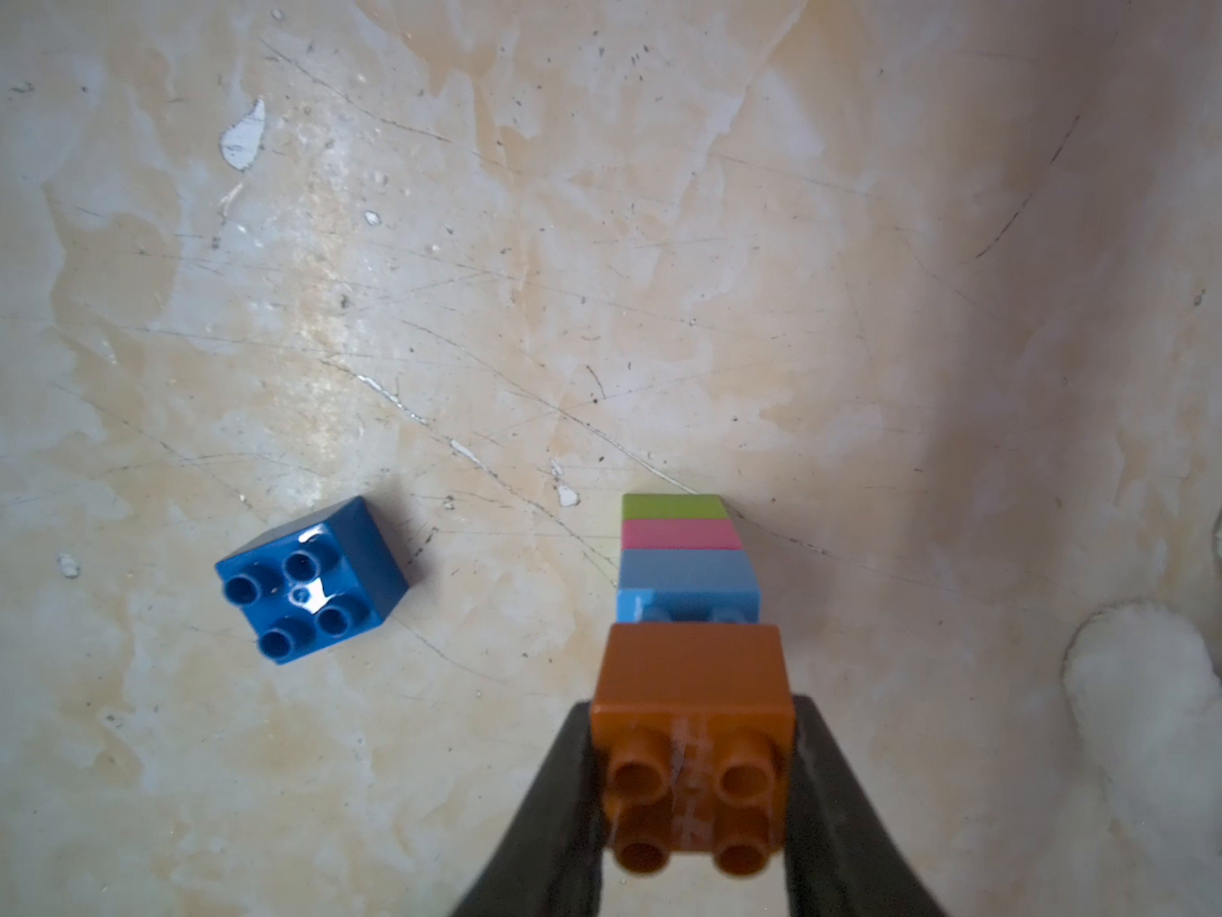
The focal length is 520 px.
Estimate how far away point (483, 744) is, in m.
0.180
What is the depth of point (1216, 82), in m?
0.157
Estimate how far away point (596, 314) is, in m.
0.151
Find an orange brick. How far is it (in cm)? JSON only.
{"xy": [694, 704], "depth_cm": 8.1}
